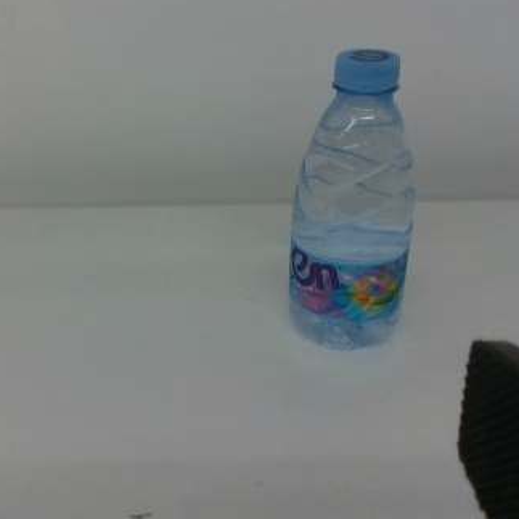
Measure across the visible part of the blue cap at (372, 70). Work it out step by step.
Actual size ≈ 3.0 cm
Edge pixels: (336, 70), (399, 70)
Size in pixels = 399 - 336 = 63 px
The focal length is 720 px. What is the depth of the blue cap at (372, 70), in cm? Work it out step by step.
Depth = focal length * actual size / size in pixels = 720 * 3.0 / 63 = 34.3 cm
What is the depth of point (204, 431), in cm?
37.1
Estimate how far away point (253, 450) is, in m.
0.36
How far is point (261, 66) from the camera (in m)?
0.61
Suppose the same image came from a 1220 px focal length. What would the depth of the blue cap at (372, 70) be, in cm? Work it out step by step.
Depth = focal length * actual size / size in pixels = 1220 * 3.0 / 63 = 58.1 cm
